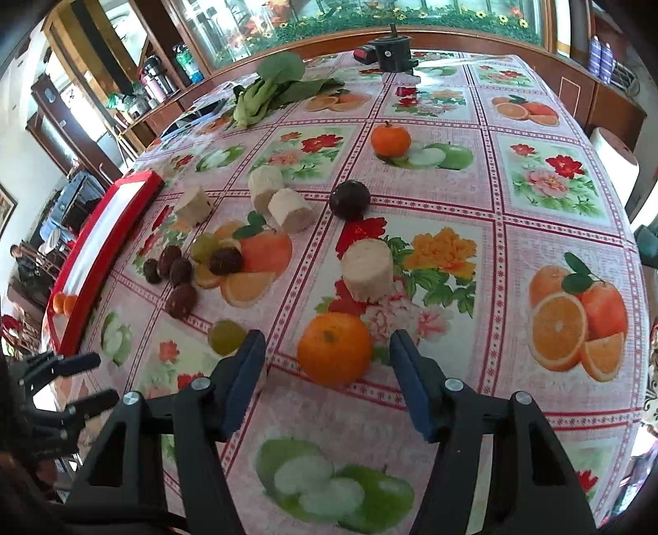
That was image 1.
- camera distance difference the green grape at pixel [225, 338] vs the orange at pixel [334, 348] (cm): 2.7
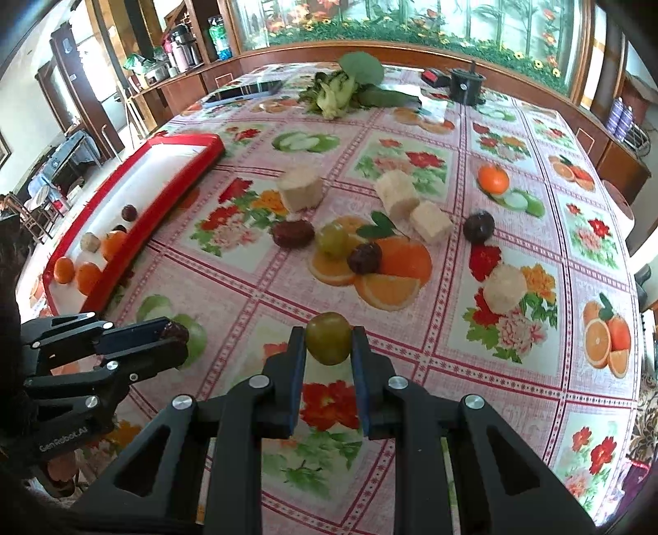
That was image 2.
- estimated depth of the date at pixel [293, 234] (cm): 18.2
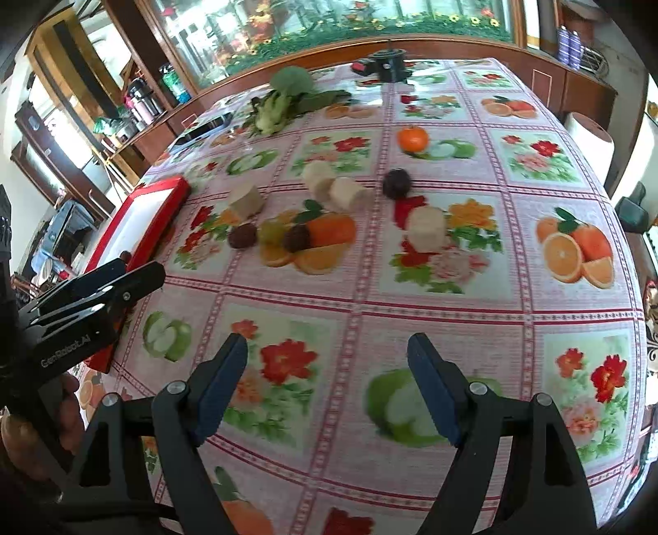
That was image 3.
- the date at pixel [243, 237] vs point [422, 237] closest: point [422, 237]
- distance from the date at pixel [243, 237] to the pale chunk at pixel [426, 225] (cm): 15.6
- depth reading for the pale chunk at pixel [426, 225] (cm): 16.5
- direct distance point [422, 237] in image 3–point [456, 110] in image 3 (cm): 24.6
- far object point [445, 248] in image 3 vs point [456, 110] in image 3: point [456, 110] in image 3
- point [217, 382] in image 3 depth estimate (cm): 7.7
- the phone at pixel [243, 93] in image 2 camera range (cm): 39.9
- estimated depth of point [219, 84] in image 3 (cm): 104.6
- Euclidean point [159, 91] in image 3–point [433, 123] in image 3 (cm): 171.3
